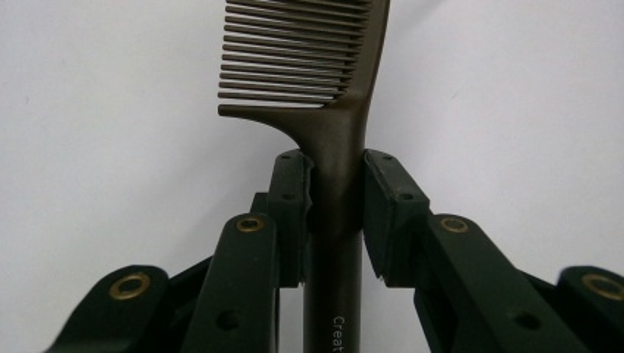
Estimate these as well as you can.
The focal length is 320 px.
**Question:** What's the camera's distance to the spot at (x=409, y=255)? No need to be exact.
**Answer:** 8 centimetres

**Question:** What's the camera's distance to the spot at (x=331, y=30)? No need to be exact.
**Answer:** 9 centimetres

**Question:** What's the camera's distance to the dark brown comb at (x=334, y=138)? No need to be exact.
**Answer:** 9 centimetres

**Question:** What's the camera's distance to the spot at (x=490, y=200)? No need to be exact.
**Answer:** 15 centimetres

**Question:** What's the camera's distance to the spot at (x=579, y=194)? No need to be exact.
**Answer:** 15 centimetres

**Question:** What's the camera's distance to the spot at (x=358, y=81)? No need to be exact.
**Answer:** 9 centimetres

